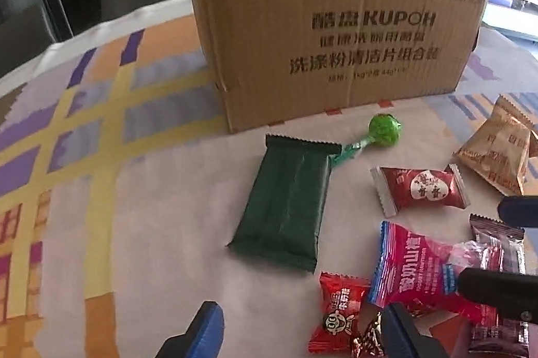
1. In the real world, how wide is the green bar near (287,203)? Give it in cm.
4.6 cm.
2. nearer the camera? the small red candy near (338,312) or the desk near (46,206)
The small red candy.
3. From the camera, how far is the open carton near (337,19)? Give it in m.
0.178 m.
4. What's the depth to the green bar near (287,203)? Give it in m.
0.193 m.
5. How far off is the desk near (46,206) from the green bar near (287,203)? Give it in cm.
21.1 cm.
